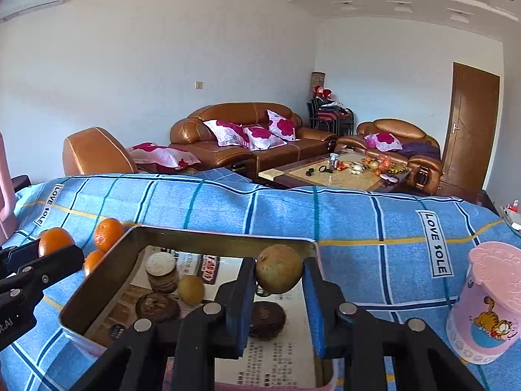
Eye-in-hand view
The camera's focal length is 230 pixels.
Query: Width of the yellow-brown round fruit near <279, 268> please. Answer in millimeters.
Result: 23
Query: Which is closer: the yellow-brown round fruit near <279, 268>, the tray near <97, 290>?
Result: yellow-brown round fruit
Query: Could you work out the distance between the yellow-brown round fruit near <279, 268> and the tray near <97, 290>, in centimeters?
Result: 17.8
